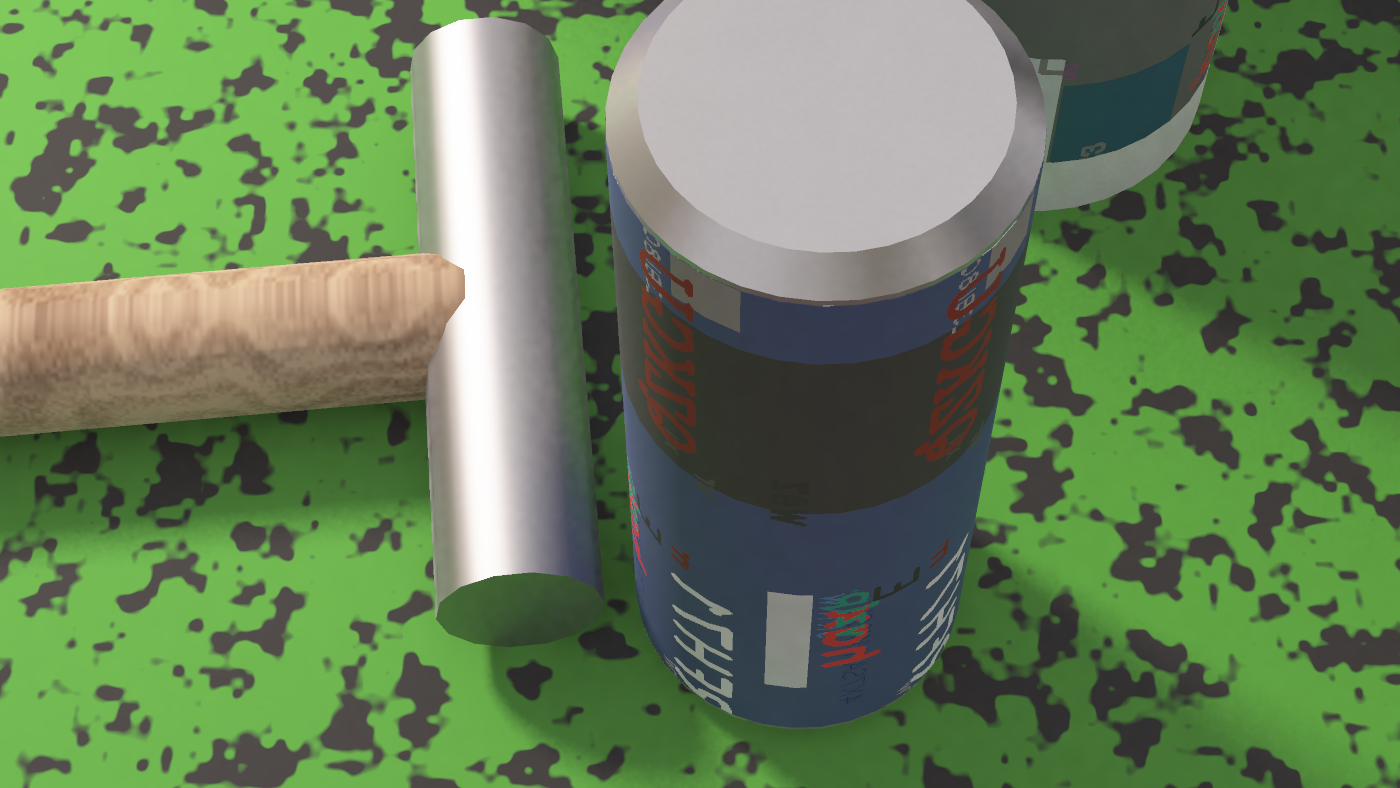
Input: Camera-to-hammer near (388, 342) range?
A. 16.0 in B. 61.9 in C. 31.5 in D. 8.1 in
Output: A
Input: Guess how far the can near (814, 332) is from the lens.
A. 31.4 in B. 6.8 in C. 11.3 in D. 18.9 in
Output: C
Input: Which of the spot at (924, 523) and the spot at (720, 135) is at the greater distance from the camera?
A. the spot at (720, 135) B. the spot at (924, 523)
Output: B
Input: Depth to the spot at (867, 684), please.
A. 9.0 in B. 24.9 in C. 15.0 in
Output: C
